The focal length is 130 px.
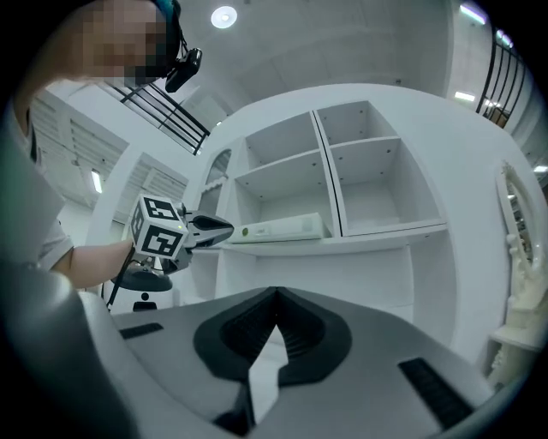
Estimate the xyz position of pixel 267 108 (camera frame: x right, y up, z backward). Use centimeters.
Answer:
(-9.5, 139.5, -132.3)

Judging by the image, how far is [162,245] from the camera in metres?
0.15

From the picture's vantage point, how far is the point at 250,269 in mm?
585

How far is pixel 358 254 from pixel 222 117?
16.593 ft

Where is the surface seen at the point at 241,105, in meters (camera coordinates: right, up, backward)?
(-1.031, 3.536, -3.177)

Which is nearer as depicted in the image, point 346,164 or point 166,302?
point 346,164

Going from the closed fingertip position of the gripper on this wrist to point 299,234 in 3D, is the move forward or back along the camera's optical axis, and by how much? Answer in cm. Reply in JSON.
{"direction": "forward", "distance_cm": 21.2}

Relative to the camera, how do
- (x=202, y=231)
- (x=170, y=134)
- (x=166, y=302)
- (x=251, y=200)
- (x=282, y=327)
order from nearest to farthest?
1. (x=282, y=327)
2. (x=202, y=231)
3. (x=251, y=200)
4. (x=166, y=302)
5. (x=170, y=134)

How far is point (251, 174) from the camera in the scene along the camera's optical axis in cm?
53.9

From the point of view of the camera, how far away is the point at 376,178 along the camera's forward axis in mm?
491

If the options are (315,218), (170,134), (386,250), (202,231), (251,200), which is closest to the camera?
(202,231)

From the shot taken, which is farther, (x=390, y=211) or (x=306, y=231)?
(x=390, y=211)

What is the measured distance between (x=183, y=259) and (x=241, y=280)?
1.216 ft

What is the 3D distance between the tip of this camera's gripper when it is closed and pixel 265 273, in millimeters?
537

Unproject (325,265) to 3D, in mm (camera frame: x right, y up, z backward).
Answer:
(209, -187, -499)

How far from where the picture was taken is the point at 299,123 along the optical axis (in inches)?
22.88

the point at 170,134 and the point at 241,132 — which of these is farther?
the point at 170,134

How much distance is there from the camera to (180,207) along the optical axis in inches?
8.09

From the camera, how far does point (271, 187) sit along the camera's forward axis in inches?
24.39

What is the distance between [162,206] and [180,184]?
92.20 inches

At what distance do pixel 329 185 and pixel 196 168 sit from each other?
6.382ft

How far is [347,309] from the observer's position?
0.200 ft

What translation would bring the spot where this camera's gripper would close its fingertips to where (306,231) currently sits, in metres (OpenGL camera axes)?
(0.084, 0.026, -0.202)

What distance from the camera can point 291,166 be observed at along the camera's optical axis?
0.49 meters

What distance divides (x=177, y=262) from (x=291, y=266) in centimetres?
46.3

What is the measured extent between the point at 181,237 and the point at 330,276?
20.43 inches

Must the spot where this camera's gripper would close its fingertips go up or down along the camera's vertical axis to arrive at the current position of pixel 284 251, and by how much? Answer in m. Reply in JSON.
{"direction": "down", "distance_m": 0.060}
